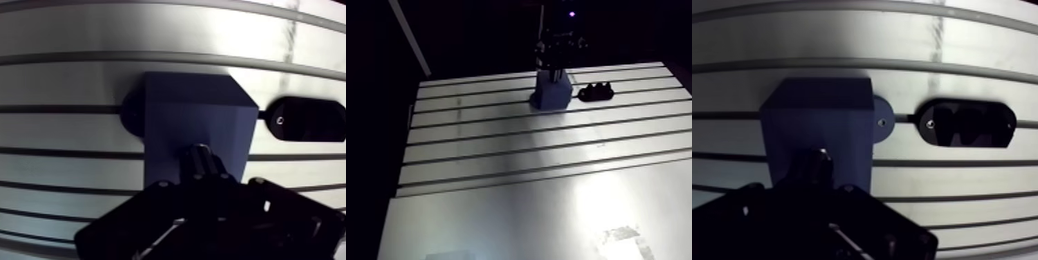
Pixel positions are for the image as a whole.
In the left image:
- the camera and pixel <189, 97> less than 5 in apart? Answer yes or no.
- no
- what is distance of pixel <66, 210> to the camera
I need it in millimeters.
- approx. 293 mm
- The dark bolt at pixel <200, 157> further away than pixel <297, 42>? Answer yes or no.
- no
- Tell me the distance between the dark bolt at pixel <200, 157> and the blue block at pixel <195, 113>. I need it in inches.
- approx. 1.1 in
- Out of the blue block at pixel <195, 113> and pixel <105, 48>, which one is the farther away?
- pixel <105, 48>
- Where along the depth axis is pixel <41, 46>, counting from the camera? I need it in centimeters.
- approx. 20.0 cm
